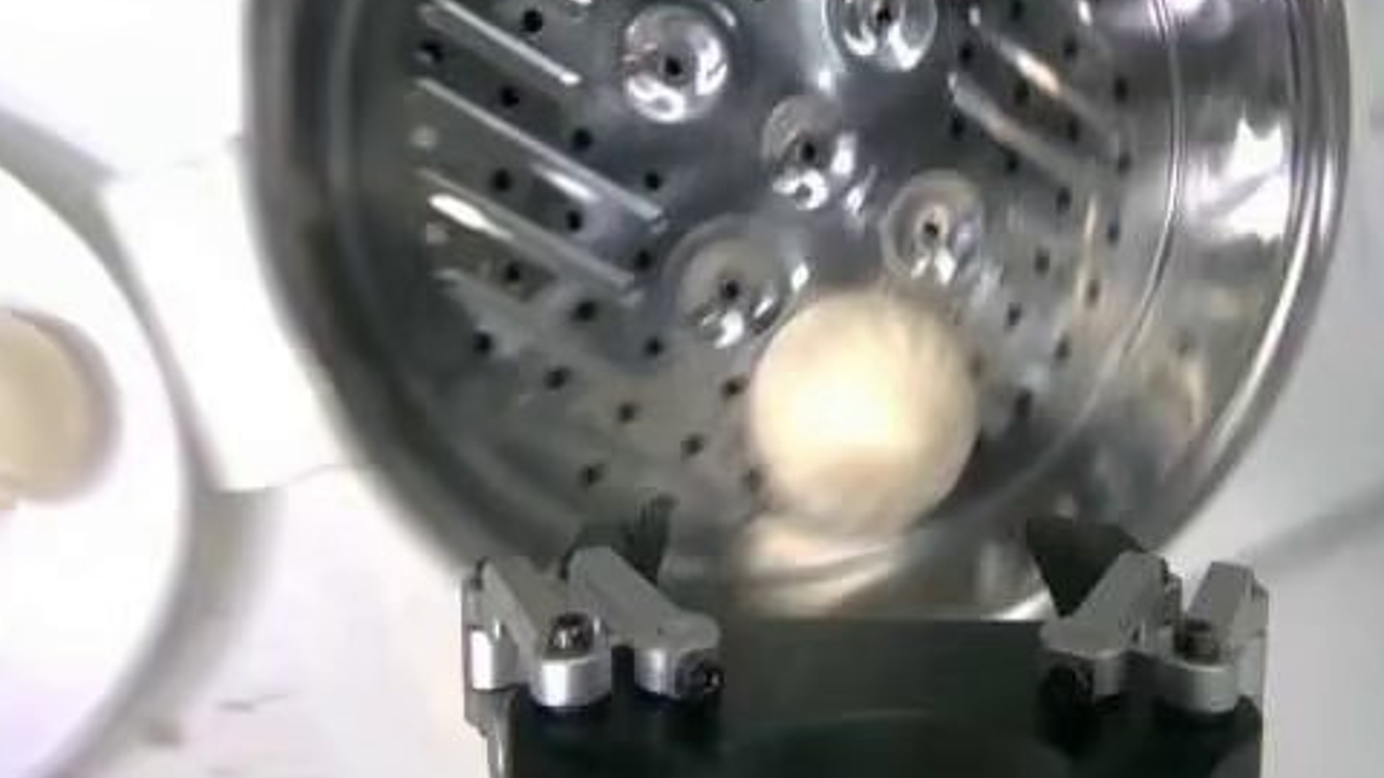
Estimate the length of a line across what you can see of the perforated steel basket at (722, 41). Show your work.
Physical size ~ 29.6 cm
Edge pixels: (260, 193), (1339, 193)
Apparent size = 1339 - 260 = 1079 px
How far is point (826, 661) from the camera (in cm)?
15.7
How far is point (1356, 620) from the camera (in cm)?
50.7
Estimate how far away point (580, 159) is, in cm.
29.3
